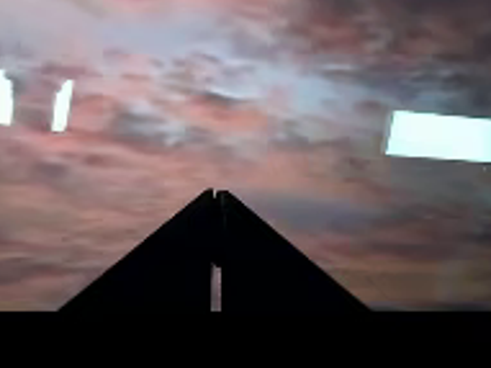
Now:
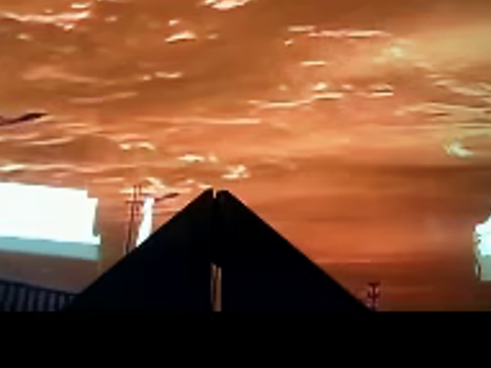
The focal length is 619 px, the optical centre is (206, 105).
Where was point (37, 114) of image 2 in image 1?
out of view
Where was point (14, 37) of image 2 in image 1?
out of view
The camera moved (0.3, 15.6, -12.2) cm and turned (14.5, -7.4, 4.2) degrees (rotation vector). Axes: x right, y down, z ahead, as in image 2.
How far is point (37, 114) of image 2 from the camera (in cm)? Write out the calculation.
Match in image 1: out of view, so can't triangulate
Estimated depth: about 52.5 cm
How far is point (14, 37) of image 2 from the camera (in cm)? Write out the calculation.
Match in image 1: out of view, so can't triangulate
Estimated depth: about 52.3 cm
